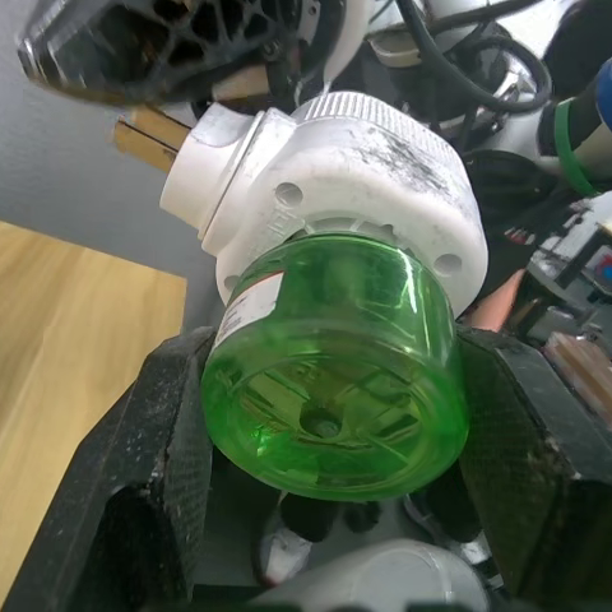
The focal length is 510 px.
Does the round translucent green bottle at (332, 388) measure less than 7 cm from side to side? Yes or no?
yes
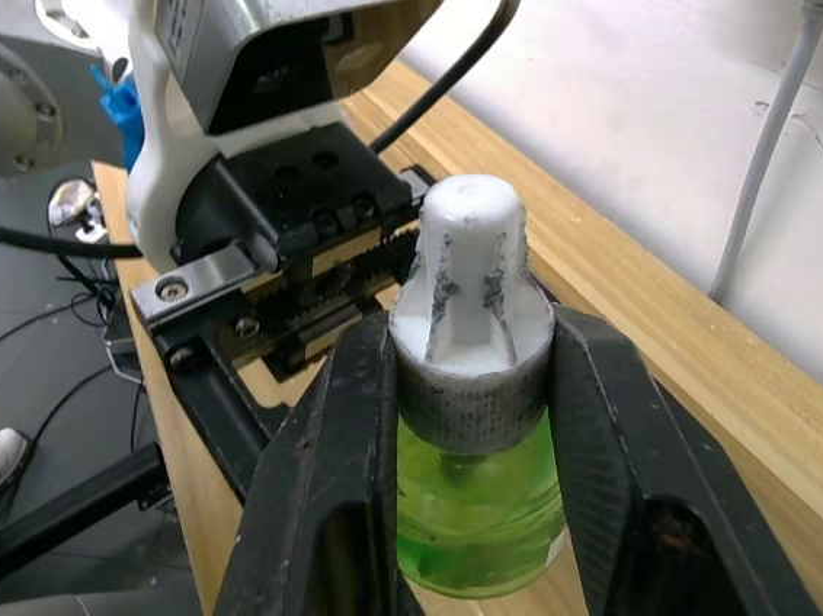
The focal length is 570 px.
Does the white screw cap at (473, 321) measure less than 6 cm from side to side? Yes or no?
yes
